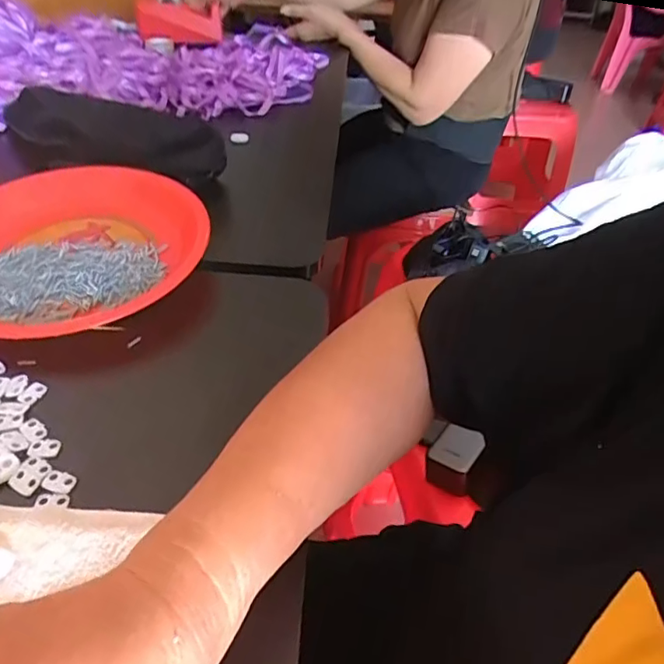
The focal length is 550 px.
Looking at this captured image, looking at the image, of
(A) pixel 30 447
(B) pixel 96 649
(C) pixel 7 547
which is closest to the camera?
(B) pixel 96 649

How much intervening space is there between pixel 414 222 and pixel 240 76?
572mm

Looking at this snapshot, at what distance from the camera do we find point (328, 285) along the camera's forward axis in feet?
4.432

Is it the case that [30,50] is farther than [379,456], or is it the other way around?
[30,50]

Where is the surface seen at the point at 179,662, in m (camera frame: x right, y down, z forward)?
(-0.049, 0.106, 0.174)

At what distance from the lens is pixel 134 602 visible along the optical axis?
0.181 m

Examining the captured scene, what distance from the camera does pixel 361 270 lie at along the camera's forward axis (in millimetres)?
1331

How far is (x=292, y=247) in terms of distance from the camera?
1.055 metres

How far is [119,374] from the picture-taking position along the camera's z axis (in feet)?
1.603

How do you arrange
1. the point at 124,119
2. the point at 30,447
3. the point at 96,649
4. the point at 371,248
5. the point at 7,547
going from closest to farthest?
the point at 96,649 → the point at 7,547 → the point at 30,447 → the point at 124,119 → the point at 371,248

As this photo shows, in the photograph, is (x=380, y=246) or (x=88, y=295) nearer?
(x=88, y=295)

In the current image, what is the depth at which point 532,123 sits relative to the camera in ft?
5.524

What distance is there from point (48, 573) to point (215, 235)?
48.3cm

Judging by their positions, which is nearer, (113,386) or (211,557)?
(211,557)

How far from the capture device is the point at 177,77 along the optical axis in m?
0.788

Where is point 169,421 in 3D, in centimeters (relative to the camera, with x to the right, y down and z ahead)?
(-15.0, 8.2, 50.3)

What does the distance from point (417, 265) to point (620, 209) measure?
77.2 centimetres

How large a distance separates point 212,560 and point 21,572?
0.133 meters

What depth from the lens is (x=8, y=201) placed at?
0.492 metres

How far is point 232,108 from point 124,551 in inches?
24.89

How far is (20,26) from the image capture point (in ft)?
2.229

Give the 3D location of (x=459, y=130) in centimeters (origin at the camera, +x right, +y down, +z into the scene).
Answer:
(24.5, -38.9, 106.6)

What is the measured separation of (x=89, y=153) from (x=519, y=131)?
4.778 ft
